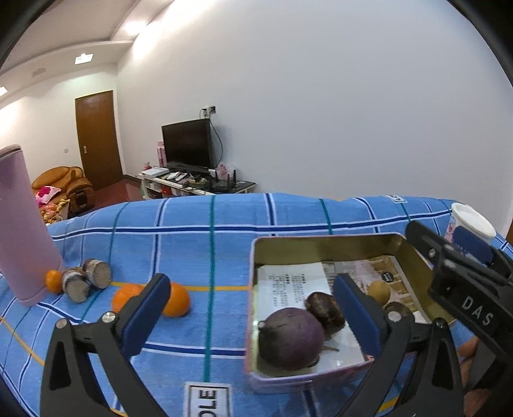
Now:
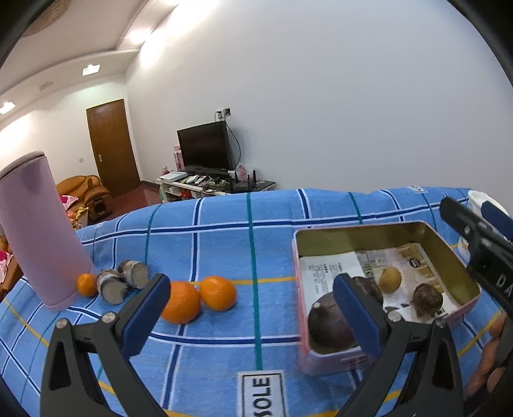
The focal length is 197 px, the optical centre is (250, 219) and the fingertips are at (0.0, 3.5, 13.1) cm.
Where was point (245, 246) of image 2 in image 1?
[205, 250]
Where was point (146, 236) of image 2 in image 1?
[111, 235]
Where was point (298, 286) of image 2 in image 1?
[250, 298]
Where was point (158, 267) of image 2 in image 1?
[120, 267]
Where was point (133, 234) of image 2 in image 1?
[99, 232]
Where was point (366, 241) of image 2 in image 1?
[335, 251]
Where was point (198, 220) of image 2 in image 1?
[160, 221]
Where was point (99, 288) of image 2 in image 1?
[64, 286]
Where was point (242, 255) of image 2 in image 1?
[202, 260]
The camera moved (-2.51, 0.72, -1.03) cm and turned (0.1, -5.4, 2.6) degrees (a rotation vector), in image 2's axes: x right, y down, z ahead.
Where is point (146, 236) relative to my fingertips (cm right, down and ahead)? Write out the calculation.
Match in image 1: (111, 235)
Lens distortion: too large to triangulate
Depth by eye ≈ 26.8 cm
Right of the camera ≈ -15.8 cm
Down from the camera ≈ 2.6 cm
Offset = (right, down, depth) − fingertips = (-15.8, 2.6, 26.8) − (0.0, 3.5, 13.1) = (-15.8, -0.9, 13.7) cm
Between the fingers? no
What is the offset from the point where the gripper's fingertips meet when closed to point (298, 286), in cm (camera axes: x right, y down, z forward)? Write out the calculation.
Match in image 1: (250, 298)
Lens distortion: too large to triangulate
Depth by eye ≈ 15.7 cm
Right of the camera ≈ 4.1 cm
Down from the camera ≈ 5.7 cm
Offset = (right, down, depth) − fingertips = (4.1, 5.7, 15.7) − (0.0, 3.5, 13.1) = (4.1, 2.2, 2.6) cm
Between the fingers? no
